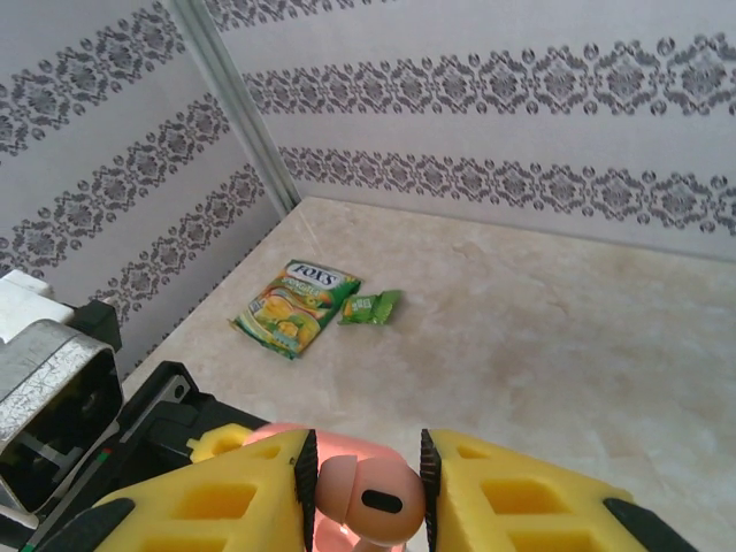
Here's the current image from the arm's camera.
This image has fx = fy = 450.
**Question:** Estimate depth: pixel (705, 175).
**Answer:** 439 millimeters

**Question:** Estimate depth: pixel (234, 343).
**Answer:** 639 millimeters

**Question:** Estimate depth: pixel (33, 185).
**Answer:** 568 millimeters

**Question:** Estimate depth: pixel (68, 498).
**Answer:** 157 millimeters

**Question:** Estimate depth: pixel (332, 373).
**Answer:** 548 millimeters

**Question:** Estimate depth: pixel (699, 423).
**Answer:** 385 millimeters

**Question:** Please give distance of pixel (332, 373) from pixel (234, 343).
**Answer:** 175 millimeters

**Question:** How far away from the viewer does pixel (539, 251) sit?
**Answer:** 580 millimeters

